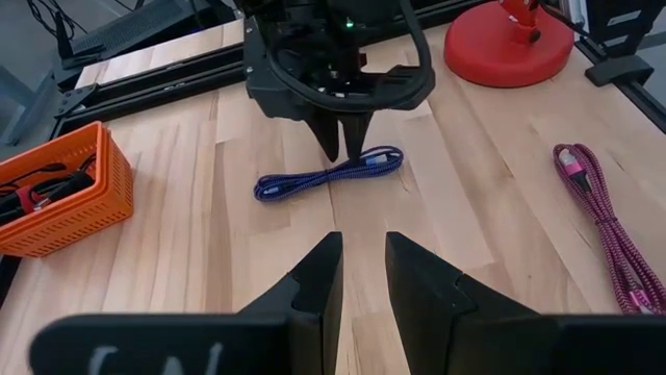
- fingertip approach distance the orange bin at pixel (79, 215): 23.9 cm
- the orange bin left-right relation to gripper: left
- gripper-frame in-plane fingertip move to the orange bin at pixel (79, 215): 29.4 cm left, 9.6 cm down
